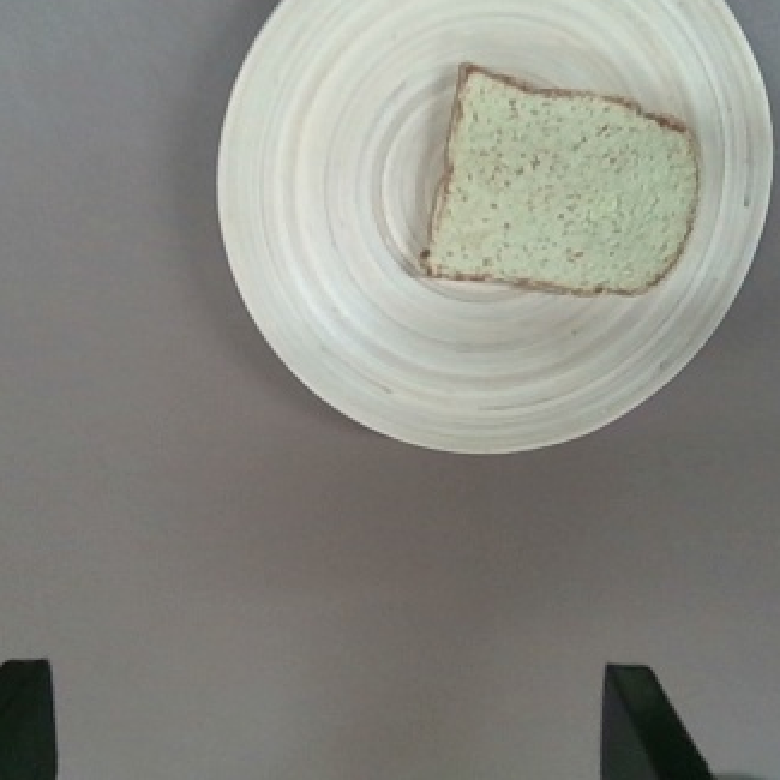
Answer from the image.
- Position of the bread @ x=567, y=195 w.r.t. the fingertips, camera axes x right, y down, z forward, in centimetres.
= (11.1, -15.8, 35.1)
